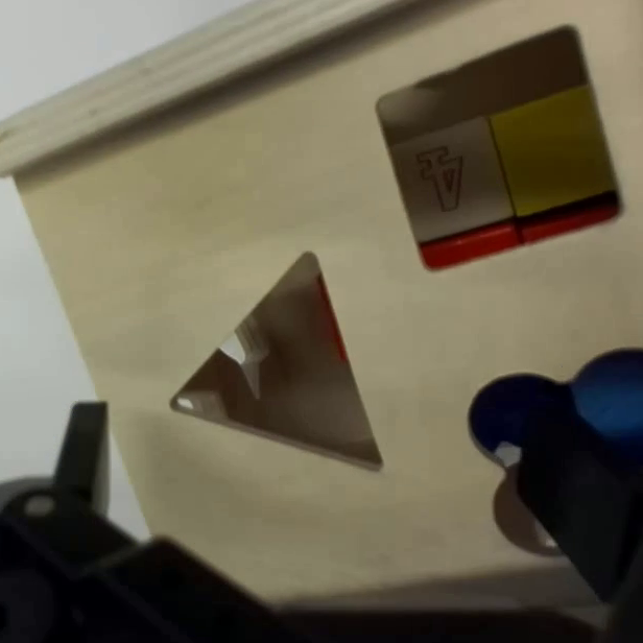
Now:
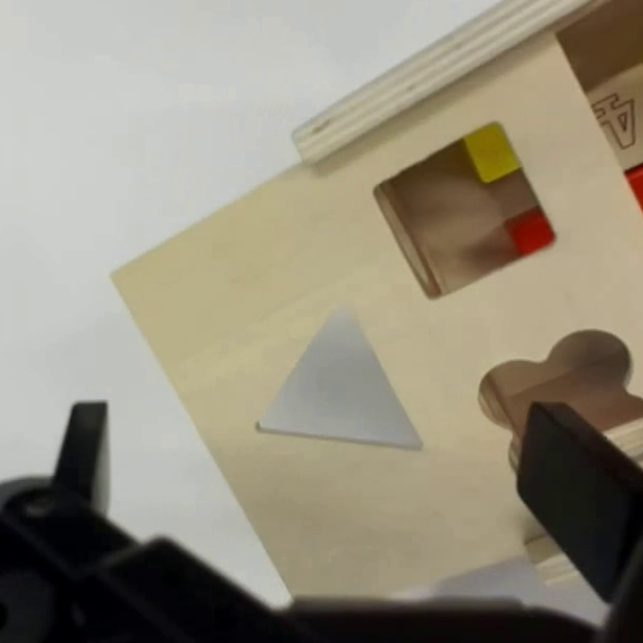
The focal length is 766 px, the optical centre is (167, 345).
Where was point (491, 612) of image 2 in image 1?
on the gripper
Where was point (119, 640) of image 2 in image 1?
on the gripper
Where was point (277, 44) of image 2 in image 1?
hidden
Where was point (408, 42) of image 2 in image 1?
hidden
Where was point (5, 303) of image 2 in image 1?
out of view
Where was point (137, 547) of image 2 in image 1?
on the gripper
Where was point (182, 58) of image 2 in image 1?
out of view
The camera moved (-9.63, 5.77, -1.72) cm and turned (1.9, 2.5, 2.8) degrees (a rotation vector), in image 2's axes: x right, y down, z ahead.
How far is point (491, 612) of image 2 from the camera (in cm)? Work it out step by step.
Same point in image 1: it moves with the camera, so can't triangulate
Estimated depth: about 9.6 cm
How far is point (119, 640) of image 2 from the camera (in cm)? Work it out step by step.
Same point in image 1: it moves with the camera, so can't triangulate
Estimated depth: about 9.2 cm
